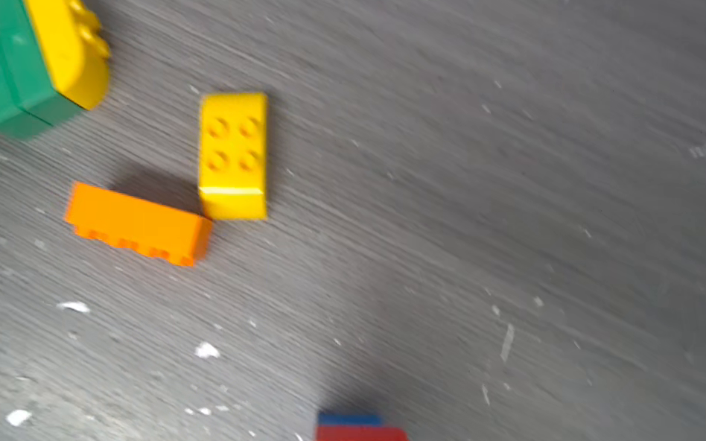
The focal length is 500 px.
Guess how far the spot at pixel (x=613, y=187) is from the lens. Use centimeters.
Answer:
26.9 centimeters from the camera.
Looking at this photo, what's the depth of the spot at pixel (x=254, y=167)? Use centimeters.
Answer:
Approximately 23.8 centimeters.
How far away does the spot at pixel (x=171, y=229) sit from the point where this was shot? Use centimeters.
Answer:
Maybe 22.5 centimeters.
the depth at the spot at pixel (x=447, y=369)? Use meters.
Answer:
The spot at pixel (x=447, y=369) sits about 0.257 meters away.
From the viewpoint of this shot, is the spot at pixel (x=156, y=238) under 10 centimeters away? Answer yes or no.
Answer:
no
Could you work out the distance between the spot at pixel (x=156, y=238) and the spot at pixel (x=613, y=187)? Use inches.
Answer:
Straight line: 9.0 inches.
